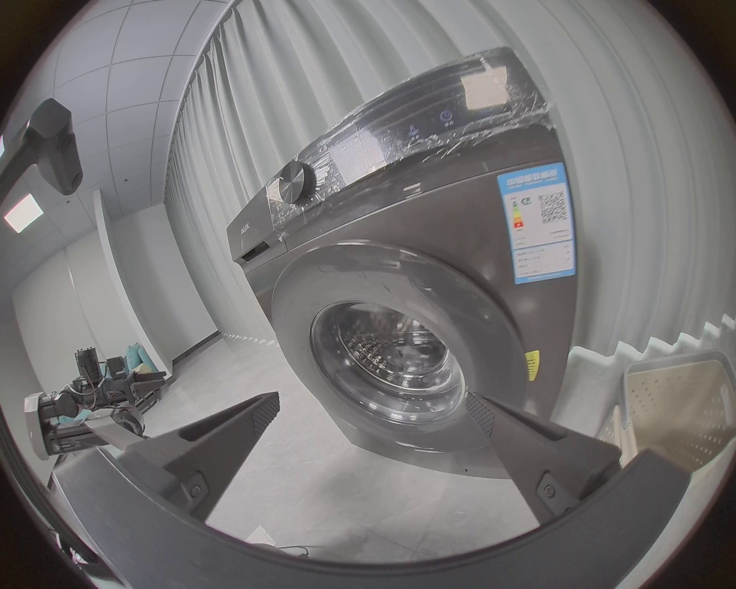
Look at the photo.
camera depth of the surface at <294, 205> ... 25.9 centimeters
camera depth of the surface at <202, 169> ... 127.3 centimeters
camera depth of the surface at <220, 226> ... 147.3 centimeters
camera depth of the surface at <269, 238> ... 32.0 centimeters
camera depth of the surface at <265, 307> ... 45.3 centimeters
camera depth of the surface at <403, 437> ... 43.3 centimeters
